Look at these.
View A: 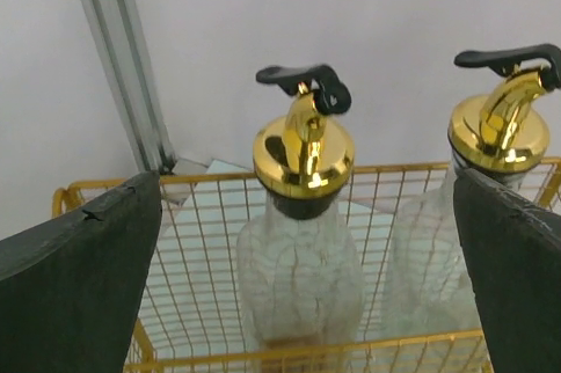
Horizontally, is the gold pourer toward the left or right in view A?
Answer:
right
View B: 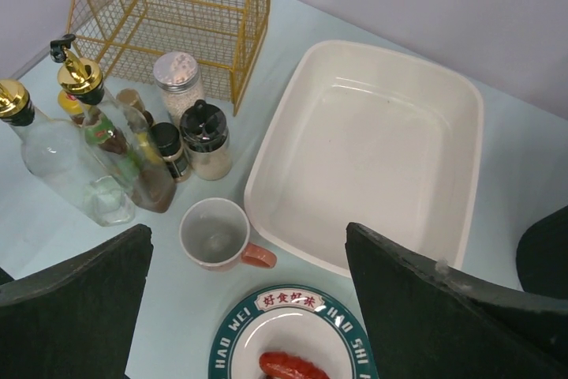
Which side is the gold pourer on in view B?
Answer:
left
